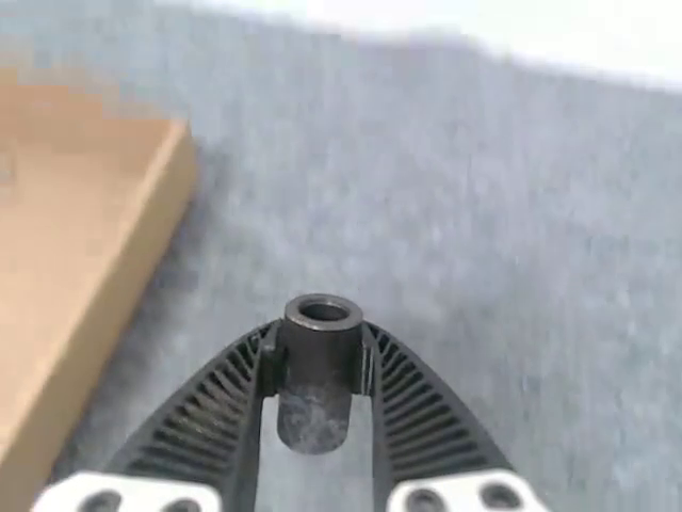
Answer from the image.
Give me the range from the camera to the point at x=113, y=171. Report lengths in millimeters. about 284 mm
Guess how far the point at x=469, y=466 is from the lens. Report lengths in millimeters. about 80 mm
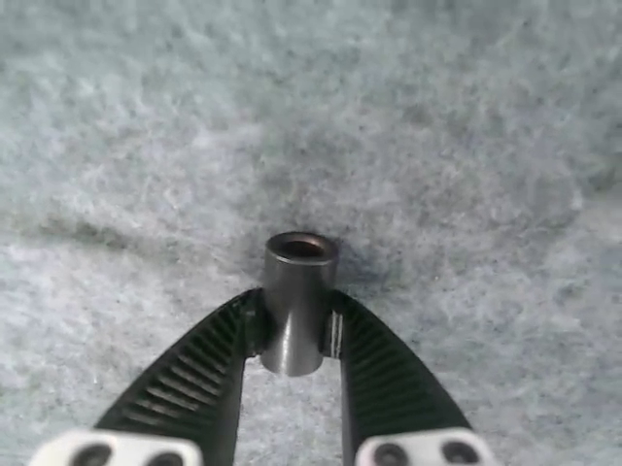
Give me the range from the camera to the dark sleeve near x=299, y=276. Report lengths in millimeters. about 104 mm
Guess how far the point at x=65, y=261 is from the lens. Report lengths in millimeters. about 125 mm
